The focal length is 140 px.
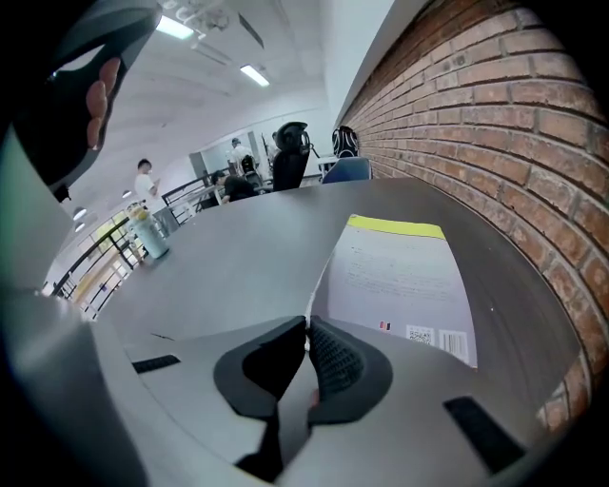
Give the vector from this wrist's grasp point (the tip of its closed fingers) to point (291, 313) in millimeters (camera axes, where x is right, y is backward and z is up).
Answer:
(-14, -60, -30)

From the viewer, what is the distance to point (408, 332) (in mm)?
115

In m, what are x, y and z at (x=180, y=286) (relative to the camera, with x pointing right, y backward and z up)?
(-0.272, -0.240, -0.087)

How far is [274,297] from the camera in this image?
19.1 cm

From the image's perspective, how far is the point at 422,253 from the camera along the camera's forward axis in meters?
0.189

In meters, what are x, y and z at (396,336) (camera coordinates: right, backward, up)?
(0.095, -0.126, -0.097)

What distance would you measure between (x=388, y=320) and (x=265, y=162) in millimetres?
5049

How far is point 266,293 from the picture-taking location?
19.9 centimetres

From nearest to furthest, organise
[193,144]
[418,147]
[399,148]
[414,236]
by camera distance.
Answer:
[414,236]
[418,147]
[399,148]
[193,144]

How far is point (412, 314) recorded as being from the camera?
127 millimetres

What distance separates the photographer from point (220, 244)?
34.7 centimetres

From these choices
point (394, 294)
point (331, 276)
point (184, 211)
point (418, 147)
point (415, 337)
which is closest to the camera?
point (415, 337)

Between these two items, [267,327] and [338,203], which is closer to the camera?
[267,327]

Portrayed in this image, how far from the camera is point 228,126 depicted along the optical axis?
330.8cm

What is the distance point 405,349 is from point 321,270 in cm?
15.0

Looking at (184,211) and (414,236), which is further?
(184,211)

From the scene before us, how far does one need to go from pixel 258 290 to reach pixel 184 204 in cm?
259.3

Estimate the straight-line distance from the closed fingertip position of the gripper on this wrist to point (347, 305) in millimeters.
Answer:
73

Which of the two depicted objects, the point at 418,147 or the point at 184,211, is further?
the point at 184,211

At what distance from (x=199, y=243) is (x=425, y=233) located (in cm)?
58.6

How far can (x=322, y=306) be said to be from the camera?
0.161 metres

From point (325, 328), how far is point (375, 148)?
4.646ft

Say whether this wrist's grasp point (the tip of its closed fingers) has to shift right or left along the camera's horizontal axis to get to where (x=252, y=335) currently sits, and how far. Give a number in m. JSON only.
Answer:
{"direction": "left", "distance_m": 0.060}

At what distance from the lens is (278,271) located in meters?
0.232

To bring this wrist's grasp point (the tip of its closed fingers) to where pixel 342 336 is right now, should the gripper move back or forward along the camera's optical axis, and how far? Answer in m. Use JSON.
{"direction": "back", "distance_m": 0.030}

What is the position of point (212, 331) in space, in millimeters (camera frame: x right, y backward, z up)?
(-130, -157, -116)

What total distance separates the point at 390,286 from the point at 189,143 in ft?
19.699
